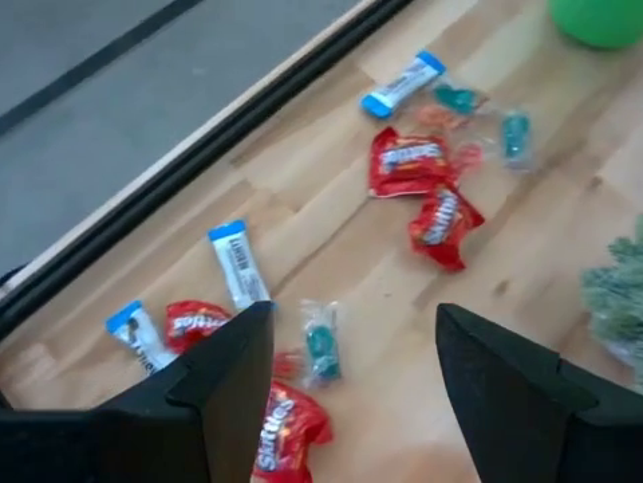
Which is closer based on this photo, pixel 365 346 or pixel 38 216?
pixel 365 346

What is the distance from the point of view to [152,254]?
1.305 feet

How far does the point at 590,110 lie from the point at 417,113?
178 millimetres

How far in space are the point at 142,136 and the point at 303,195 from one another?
47.26 inches

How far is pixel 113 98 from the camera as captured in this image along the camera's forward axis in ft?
4.870

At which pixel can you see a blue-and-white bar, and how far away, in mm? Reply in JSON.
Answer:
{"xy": [236, 263], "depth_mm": 379}

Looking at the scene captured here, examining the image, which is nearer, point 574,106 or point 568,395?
point 568,395

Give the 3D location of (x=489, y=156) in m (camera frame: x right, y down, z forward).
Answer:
(0.164, -0.083, 0.426)

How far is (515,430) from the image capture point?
2.84 inches

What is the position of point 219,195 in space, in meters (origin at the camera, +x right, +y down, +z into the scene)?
(-0.099, -0.044, 0.417)

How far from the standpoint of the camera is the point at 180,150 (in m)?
0.422

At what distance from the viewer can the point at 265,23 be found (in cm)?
158.5

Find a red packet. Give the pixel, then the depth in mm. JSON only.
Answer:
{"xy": [196, 324], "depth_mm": 343}

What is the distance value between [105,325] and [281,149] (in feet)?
0.745

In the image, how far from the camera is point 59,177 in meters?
1.379

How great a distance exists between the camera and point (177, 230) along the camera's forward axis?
0.405 metres

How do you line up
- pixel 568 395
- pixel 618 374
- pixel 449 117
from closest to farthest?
pixel 568 395 → pixel 618 374 → pixel 449 117

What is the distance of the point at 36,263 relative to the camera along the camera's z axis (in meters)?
0.386

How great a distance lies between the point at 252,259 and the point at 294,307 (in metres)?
0.056
